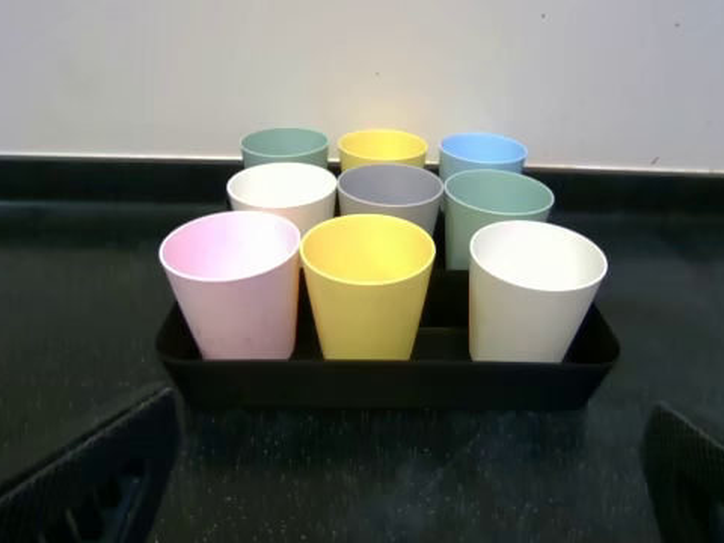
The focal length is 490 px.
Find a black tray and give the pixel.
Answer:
[593, 362]

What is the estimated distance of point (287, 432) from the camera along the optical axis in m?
0.275

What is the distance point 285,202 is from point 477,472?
0.223 m

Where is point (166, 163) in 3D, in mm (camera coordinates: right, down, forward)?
(-187, -104, 478)

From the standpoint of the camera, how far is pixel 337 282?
0.794 ft

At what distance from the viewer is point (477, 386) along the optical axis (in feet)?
0.886

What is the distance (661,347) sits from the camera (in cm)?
33.1

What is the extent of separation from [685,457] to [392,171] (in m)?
0.323

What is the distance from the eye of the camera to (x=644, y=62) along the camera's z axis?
1.411 feet

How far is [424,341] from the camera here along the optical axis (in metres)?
0.336

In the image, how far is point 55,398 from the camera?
29.7 cm

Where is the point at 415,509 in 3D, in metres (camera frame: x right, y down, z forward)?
(0.026, 0.115, 0.235)

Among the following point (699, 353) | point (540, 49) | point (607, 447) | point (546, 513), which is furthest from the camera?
point (540, 49)

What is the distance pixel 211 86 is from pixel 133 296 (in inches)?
8.01

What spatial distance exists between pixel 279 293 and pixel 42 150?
37.3 cm

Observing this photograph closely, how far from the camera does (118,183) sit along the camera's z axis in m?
0.490

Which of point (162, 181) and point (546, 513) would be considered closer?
point (546, 513)

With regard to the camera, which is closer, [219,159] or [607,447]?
[607,447]
